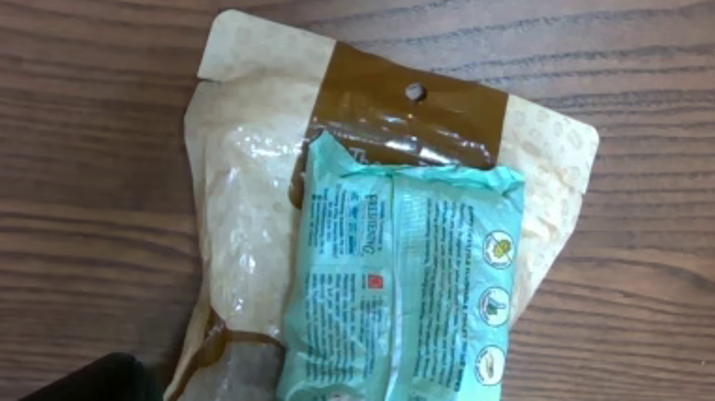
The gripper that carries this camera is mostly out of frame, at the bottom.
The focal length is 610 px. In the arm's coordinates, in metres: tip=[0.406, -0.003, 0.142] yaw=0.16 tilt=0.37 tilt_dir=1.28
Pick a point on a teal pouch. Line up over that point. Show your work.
Teal pouch: pixel (398, 302)
Where the gripper would land: (386, 240)
Offset right in the image ≈ 0.004 m
Offset up in the image ≈ -0.021 m
Image right, in the arm's axes = (cos(yaw), sin(yaw)) = (cos(0.16), sin(0.16)) = (0.987, 0.159)
Image up, in the arm's axes = (-sin(yaw), cos(yaw)) = (-0.159, 0.987)
Move = offset right × image right + offset up × image up = 0.004 × (0.987, 0.159) + (-0.021) × (-0.159, 0.987) = (0.007, -0.020) m
New position = tip + move = (0.406, -0.003) + (0.007, -0.020) = (0.413, -0.023) m
Distance to move = √(0.007² + (-0.020)²) = 0.021 m
Lined up before the move (within 0.02 m)? 0.021 ≥ 0.02, so no
